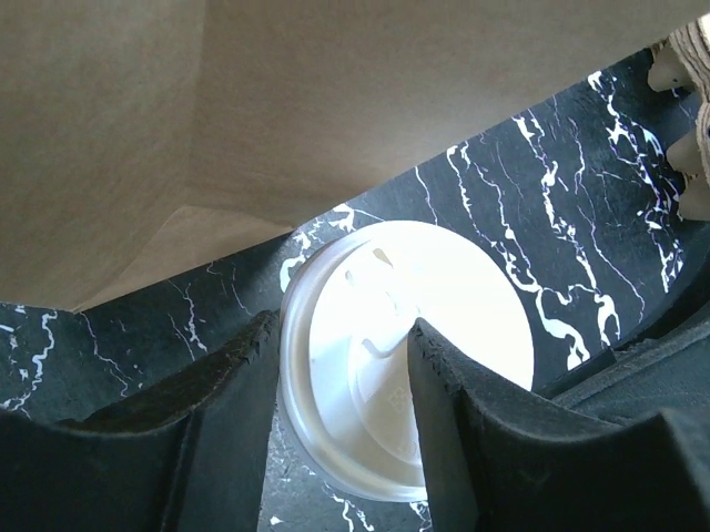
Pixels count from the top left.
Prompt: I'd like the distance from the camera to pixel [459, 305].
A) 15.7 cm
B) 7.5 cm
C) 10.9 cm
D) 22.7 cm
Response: A

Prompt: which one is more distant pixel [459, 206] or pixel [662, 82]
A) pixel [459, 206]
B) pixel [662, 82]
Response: B

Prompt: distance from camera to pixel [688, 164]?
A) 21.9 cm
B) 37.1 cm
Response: B

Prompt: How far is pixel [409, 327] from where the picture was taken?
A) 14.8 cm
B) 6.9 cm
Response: A

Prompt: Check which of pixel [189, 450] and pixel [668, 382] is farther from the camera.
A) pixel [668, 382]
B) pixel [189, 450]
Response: A

